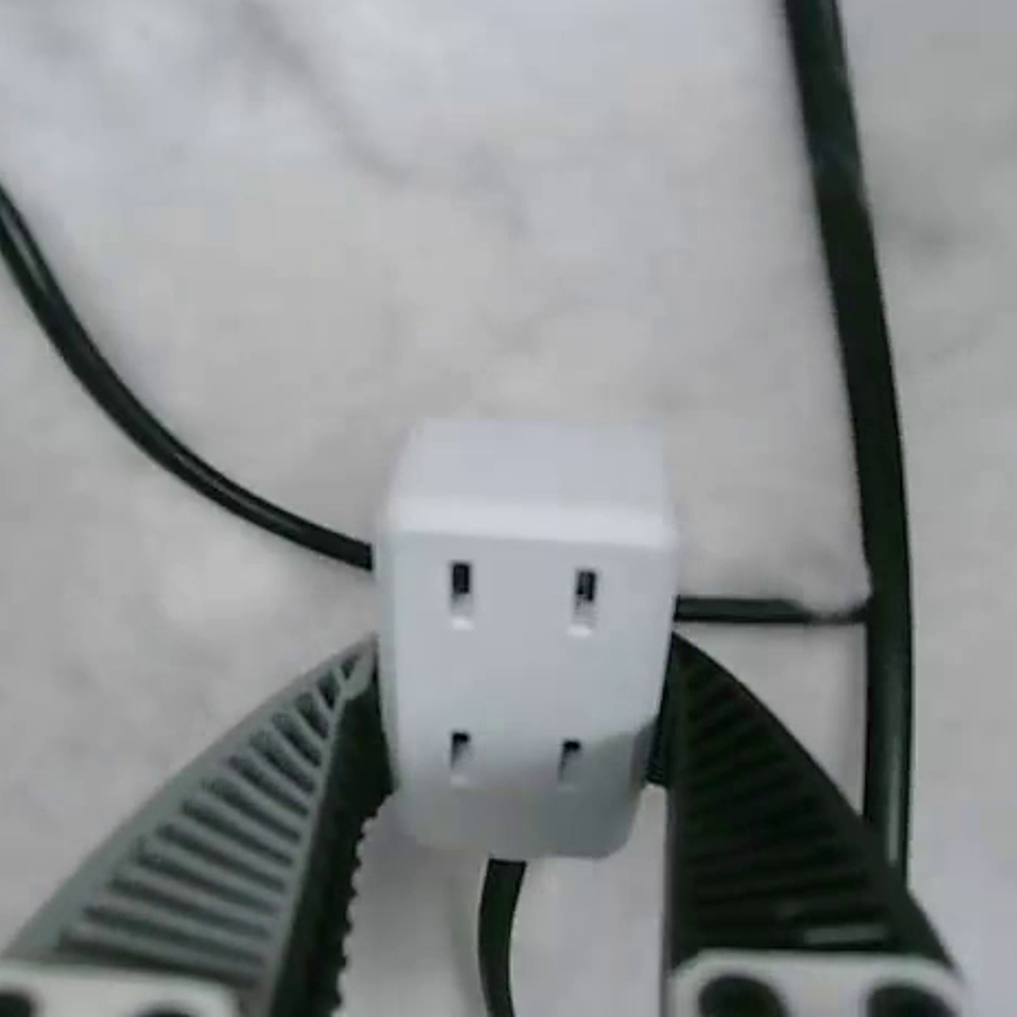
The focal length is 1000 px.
**I need the width of the white outlet block. (in cm)**
I'd estimate 3 centimetres.

**Give me the depth of the white outlet block. (in cm)**
It's roughly 10 centimetres from the lens.

**Check the length of the white outlet block. (in cm)**
About 5 centimetres.

